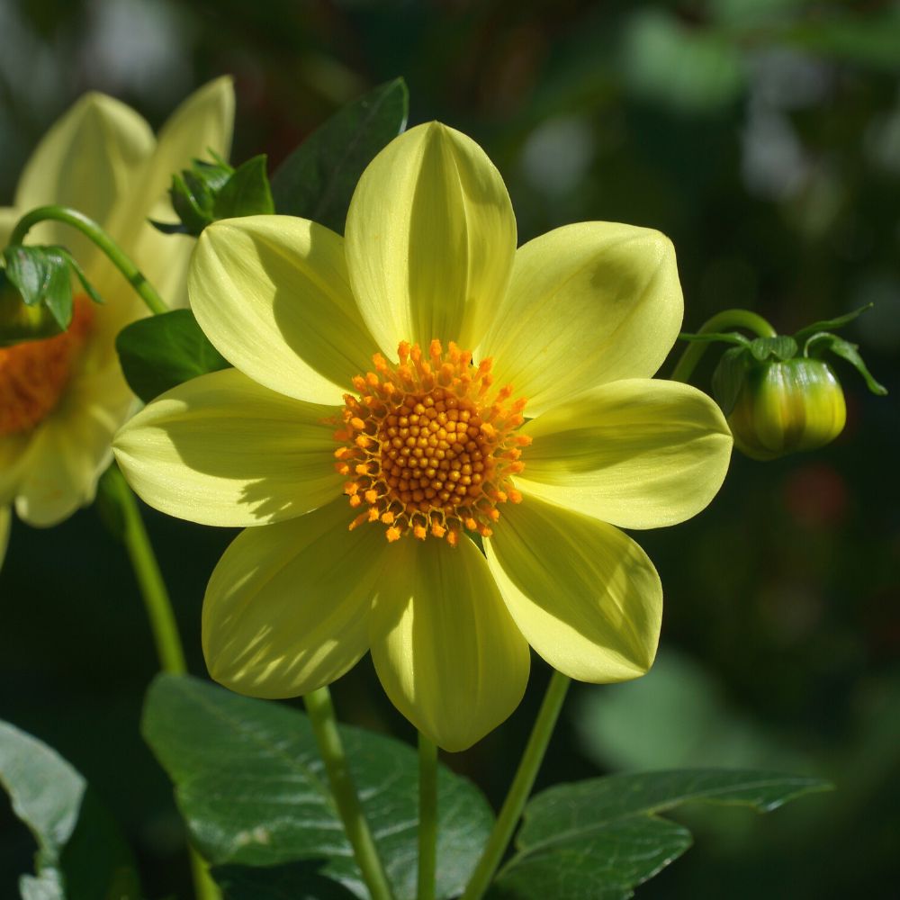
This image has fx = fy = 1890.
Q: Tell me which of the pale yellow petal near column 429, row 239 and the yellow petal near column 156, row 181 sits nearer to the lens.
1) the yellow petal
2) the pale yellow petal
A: 2) the pale yellow petal
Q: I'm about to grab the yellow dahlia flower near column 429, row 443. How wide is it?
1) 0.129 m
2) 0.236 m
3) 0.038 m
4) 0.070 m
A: 4) 0.070 m
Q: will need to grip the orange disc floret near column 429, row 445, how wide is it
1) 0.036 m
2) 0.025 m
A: 2) 0.025 m
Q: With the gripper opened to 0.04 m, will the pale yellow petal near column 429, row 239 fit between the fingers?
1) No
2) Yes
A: 2) Yes
